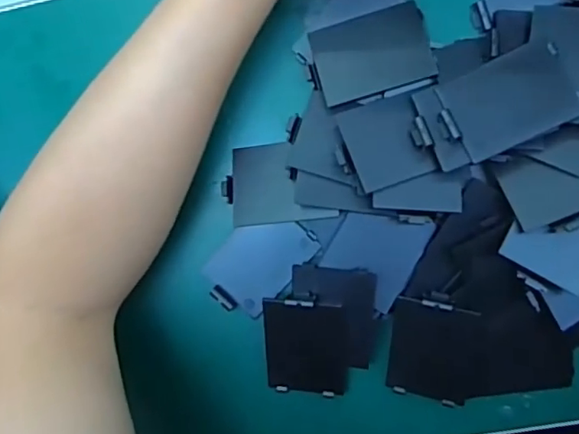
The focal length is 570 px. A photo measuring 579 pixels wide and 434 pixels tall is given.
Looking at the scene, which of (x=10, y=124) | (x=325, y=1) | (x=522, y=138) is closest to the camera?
(x=522, y=138)

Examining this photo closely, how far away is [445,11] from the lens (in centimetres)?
30.4

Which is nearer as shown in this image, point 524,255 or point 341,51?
point 524,255

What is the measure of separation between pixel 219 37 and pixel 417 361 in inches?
8.03

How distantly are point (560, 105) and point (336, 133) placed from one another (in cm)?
11.3

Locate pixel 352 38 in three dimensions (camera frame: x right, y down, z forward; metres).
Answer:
(0.035, -0.098, 0.309)

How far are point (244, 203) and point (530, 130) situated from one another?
156 millimetres

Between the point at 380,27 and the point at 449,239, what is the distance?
4.76 inches

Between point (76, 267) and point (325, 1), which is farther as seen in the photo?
point (325, 1)

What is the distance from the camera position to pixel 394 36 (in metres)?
0.305

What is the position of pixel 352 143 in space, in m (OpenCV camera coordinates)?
(0.034, -0.039, 0.302)

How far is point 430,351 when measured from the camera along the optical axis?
1.028 ft

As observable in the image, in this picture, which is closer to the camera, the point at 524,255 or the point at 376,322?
the point at 524,255

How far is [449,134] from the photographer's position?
284 millimetres

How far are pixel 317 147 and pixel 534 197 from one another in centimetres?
11.5

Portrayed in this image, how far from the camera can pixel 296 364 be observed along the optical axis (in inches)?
12.89

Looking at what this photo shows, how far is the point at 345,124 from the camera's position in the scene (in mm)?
304

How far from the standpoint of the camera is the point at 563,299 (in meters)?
0.287

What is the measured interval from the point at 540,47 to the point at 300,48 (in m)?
0.125

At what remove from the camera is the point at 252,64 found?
0.329m

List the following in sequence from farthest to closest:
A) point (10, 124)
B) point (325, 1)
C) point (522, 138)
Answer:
point (10, 124), point (325, 1), point (522, 138)

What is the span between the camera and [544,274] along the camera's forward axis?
0.278m

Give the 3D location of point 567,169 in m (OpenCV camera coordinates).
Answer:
(0.141, -0.024, 0.282)
